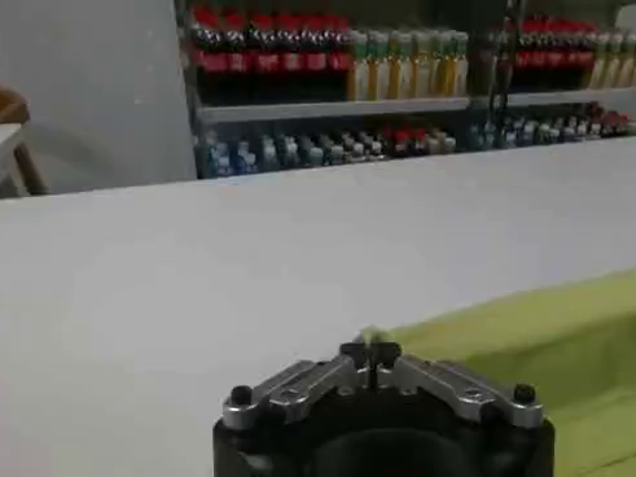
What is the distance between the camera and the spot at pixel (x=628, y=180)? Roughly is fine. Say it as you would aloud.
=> Two feet.
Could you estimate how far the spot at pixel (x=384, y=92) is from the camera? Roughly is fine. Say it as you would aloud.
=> Four feet.
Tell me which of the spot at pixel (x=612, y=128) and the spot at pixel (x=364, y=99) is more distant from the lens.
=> The spot at pixel (x=612, y=128).
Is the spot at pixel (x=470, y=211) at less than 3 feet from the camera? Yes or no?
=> Yes.
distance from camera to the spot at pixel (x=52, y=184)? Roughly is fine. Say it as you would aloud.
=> Six feet.
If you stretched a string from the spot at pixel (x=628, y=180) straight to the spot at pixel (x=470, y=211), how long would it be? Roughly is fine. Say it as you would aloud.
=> One foot.
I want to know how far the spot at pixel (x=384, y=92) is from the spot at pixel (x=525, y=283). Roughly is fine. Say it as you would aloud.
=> Four feet.
